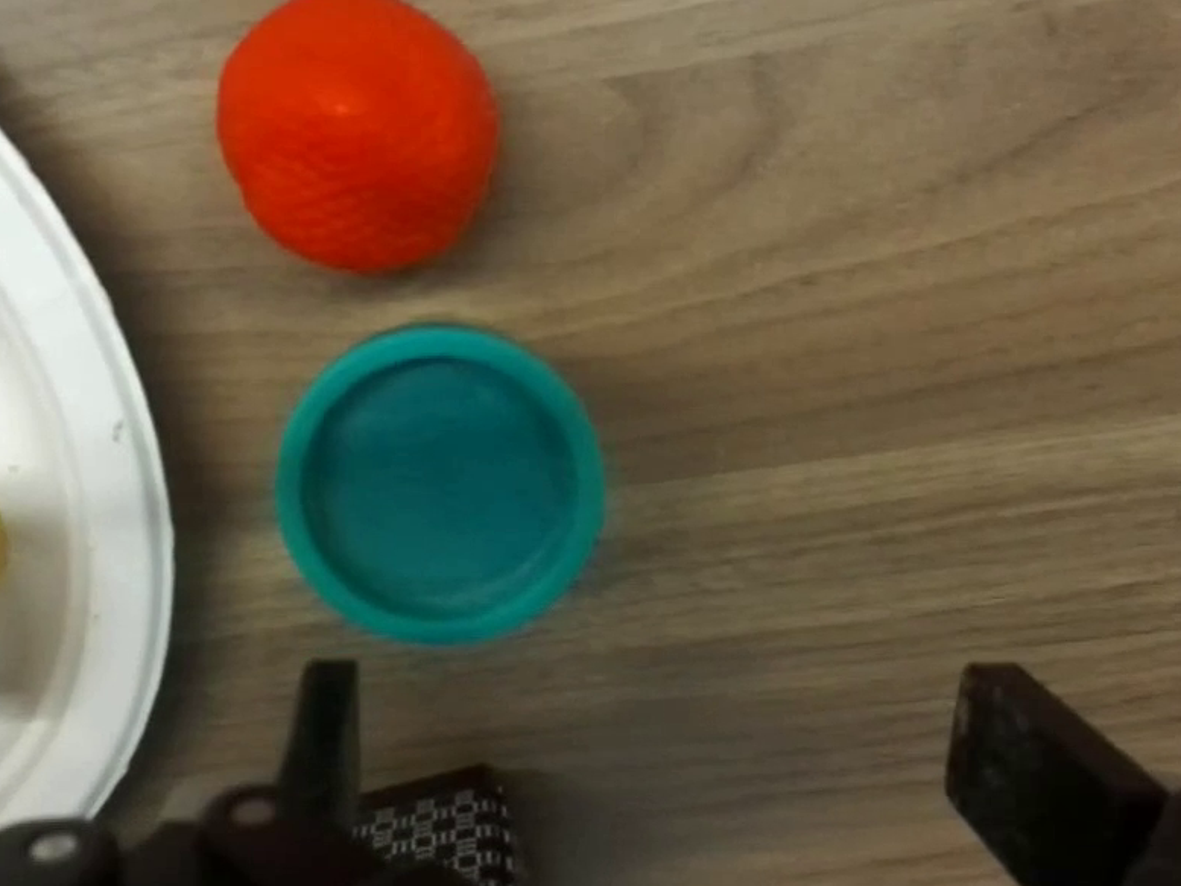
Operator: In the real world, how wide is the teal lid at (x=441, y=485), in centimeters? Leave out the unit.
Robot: 5
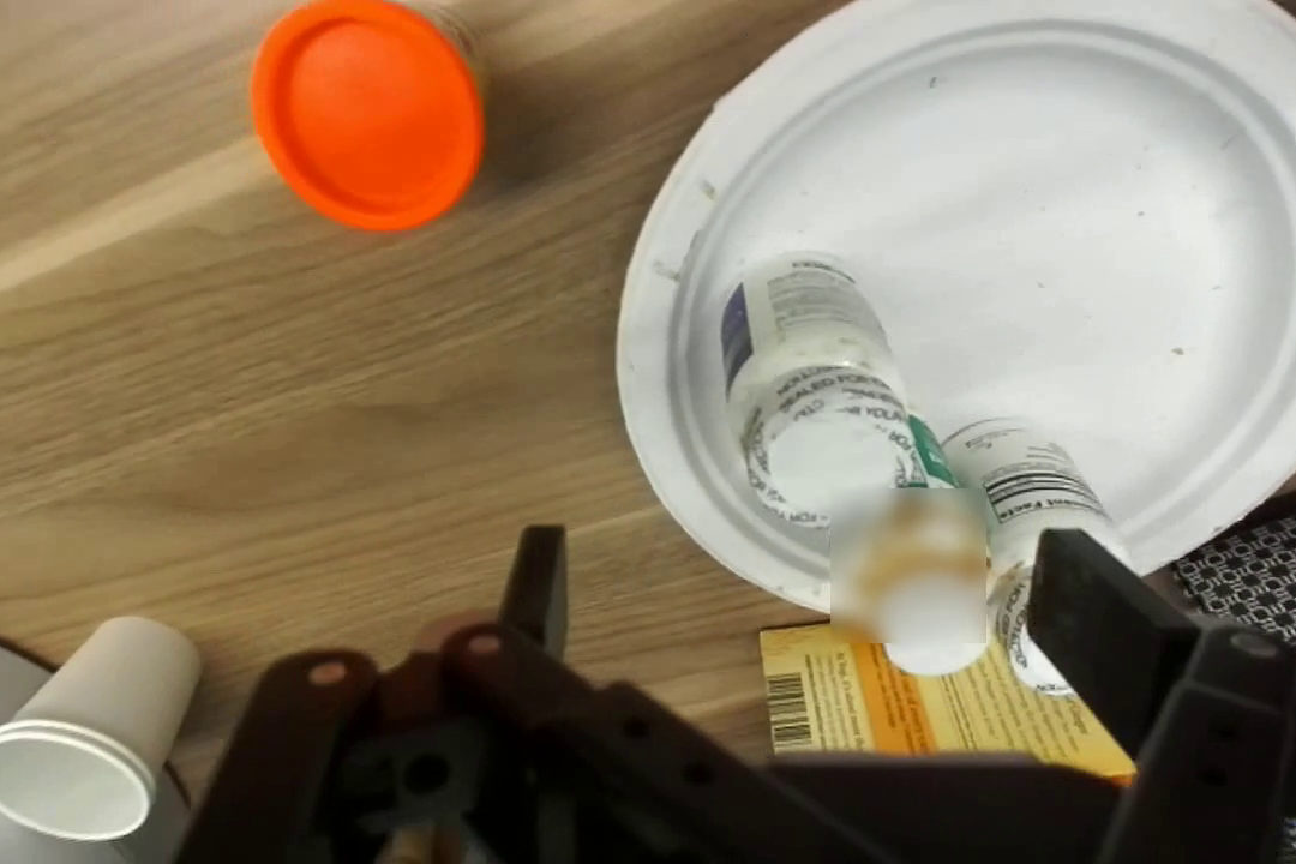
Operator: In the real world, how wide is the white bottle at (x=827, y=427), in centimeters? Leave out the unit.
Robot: 4
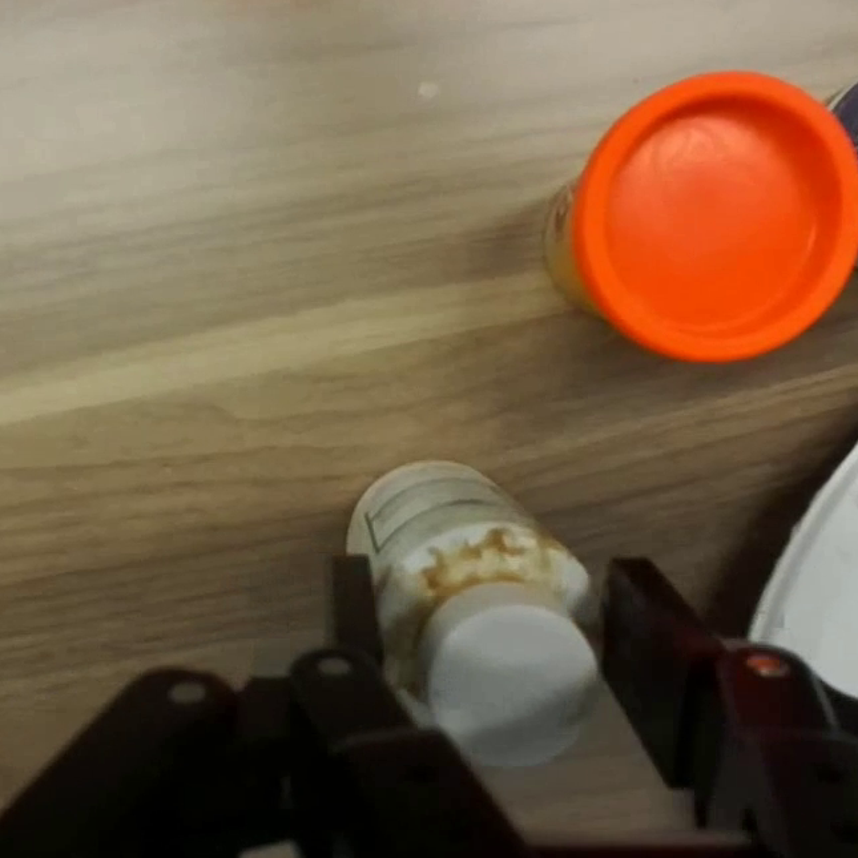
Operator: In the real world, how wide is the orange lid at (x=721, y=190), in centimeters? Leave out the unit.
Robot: 5
